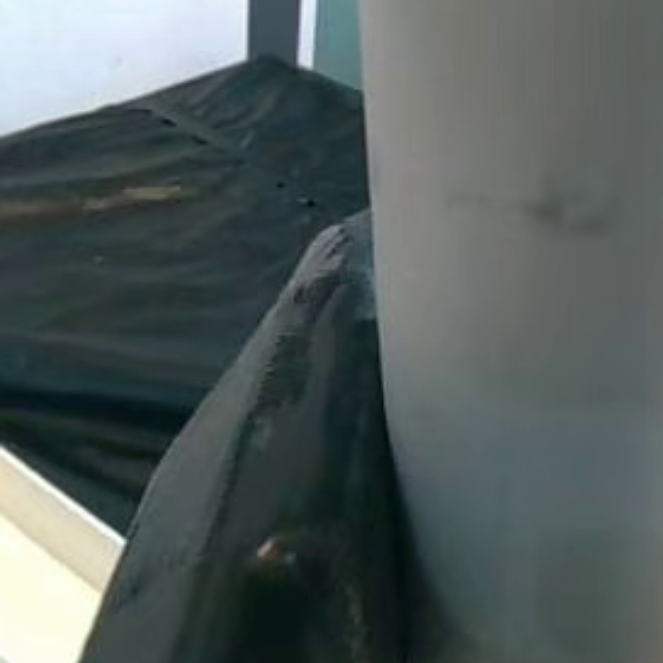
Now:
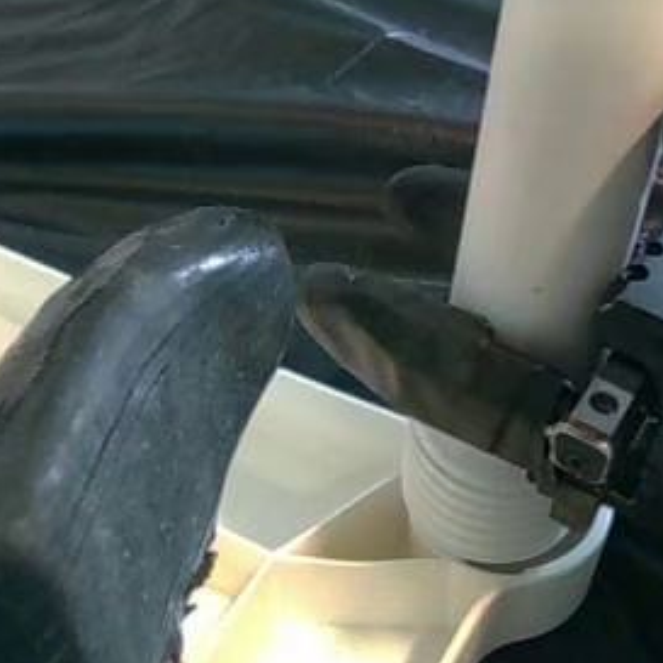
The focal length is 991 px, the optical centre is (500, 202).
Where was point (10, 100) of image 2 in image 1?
[145, 365]
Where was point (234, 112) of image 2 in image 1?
hidden
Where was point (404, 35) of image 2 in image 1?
hidden
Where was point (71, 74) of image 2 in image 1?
[197, 335]
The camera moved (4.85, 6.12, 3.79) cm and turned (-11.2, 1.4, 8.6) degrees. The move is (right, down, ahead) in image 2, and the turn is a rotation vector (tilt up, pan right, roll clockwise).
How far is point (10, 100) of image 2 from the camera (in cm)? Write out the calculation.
Same point in image 1: (145, 365)
Lens distortion: small
With the camera's turn undone = (145, 365) rotated by (11.2, -1.4, -8.6) degrees = (138, 224)
Parallax in x = 138 - 10 = 128 px
Pixels from centre = 138 - 500 = -362 px
Depth = (focal length · move right - pixels from centre · move ahead) / parallax = (991 · 4.85 - (-362) · 3.79) / 128 = (4806.35 - (-1371.98)) / 128 = 6178.33 / 128 = 48.3 cm
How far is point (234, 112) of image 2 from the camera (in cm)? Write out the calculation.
Same point in image 1: hidden, so can't triangulate
Estimated depth ≈ 47.8 cm
